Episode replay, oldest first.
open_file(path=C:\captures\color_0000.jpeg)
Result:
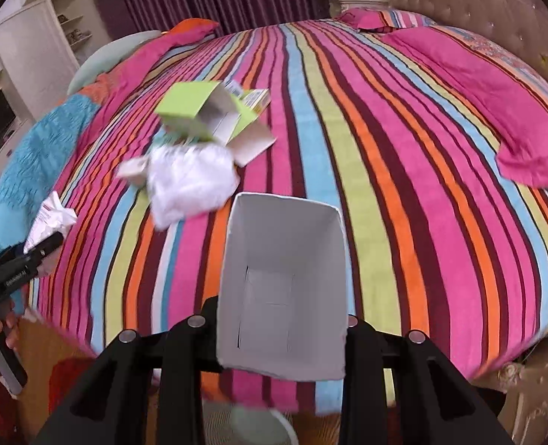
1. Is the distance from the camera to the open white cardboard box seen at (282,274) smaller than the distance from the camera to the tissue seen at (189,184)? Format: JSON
{"result": true}
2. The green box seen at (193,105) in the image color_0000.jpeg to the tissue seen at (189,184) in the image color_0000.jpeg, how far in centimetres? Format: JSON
{"result_cm": 8}
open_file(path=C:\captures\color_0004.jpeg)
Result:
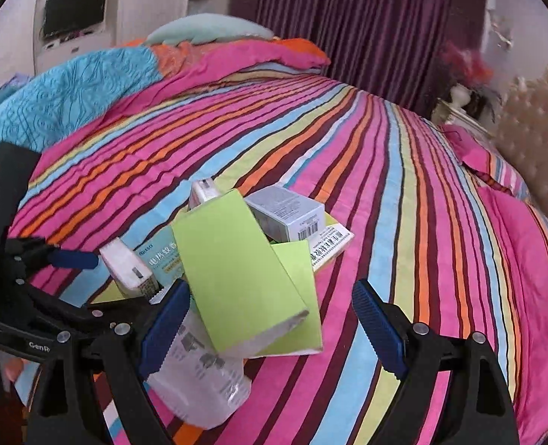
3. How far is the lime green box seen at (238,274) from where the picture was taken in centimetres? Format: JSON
{"result_cm": 11}
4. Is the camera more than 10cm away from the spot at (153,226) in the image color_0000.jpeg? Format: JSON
{"result": true}
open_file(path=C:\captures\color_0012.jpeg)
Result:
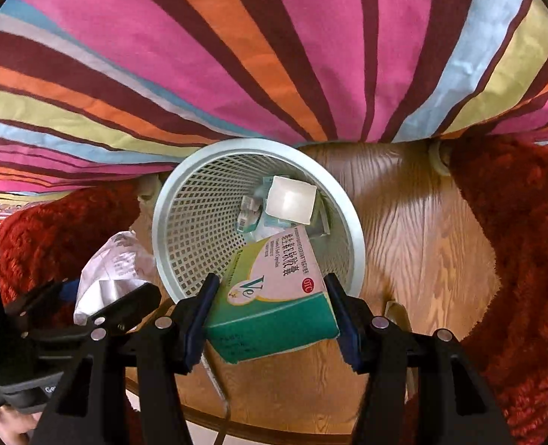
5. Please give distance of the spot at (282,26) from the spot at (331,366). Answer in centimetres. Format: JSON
{"result_cm": 61}
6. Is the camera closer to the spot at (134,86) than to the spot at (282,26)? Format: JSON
{"result": false}
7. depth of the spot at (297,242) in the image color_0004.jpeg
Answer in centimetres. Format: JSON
{"result_cm": 17}
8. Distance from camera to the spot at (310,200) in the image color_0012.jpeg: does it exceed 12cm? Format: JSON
{"result": true}
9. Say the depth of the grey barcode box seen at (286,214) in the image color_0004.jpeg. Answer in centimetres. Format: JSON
{"result_cm": 21}
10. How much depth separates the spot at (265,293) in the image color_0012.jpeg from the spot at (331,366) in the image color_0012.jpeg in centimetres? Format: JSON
{"result_cm": 38}
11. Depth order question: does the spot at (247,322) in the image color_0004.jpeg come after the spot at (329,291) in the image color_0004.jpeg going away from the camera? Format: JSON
{"result": false}
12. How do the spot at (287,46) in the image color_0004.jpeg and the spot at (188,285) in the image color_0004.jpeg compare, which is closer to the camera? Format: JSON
{"result": "spot at (188,285) in the image color_0004.jpeg"}
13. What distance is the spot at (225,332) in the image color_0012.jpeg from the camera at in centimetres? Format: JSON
{"result_cm": 8}
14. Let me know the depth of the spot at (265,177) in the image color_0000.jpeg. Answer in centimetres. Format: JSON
{"result_cm": 25}
